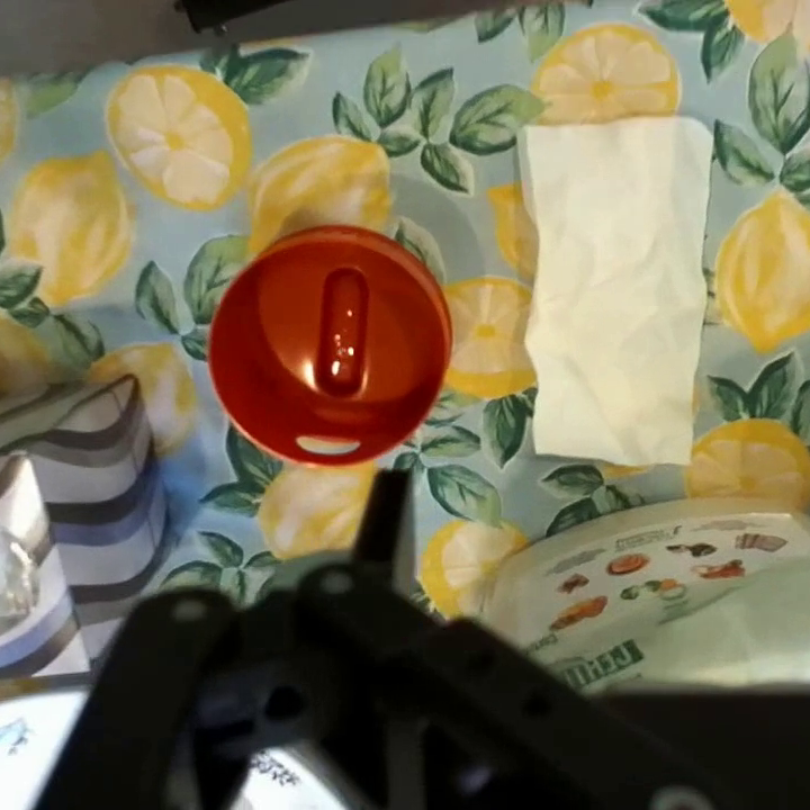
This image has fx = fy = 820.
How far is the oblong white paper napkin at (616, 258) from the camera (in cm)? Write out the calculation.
Actual size ≈ 18.8 cm
Endpoints: (616, 120), (616, 464)
Size in the image = 464 - 120 = 344 px
Depth = focal length · actual size / size in the image = 820 · 18.8 / 344 = 44.8 cm
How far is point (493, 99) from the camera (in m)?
0.445
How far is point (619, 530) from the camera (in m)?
0.465
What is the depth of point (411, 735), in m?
0.095
